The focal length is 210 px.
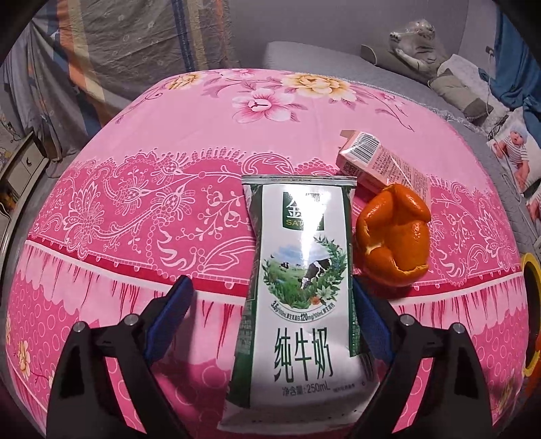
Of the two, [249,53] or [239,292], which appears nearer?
[239,292]

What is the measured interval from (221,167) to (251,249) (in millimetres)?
83

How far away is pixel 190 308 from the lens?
0.115m

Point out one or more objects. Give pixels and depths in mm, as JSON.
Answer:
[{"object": "pale pink carton", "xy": [378, 161], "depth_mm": 147}, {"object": "green-and-white milk pouch", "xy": [300, 290], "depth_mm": 100}]

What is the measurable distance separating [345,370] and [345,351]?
1.0 cm

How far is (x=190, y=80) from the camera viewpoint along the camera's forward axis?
1.035 ft

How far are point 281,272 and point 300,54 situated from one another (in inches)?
50.36

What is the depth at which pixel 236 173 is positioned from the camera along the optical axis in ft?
0.576

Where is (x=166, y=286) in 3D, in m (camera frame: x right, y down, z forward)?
(-0.070, 0.045, 0.122)

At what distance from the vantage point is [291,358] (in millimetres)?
81

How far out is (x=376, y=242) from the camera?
124 mm

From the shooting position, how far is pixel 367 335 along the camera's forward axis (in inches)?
3.18

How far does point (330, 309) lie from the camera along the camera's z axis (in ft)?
0.311

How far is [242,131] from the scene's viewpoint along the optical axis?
0.695 feet

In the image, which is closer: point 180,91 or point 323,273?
point 323,273

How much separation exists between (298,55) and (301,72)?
38.7 centimetres

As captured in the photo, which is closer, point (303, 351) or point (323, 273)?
point (303, 351)

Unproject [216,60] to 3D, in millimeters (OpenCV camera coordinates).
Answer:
(-310, -907, 901)
